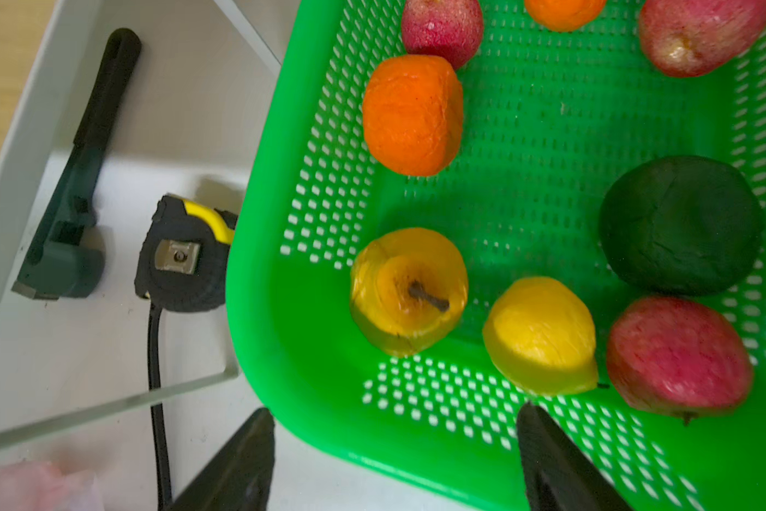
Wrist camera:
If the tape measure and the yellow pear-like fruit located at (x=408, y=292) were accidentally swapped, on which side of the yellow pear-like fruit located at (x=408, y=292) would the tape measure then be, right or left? right
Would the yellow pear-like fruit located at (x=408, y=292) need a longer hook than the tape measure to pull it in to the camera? no
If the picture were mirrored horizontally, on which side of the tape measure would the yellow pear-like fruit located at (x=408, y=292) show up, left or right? left
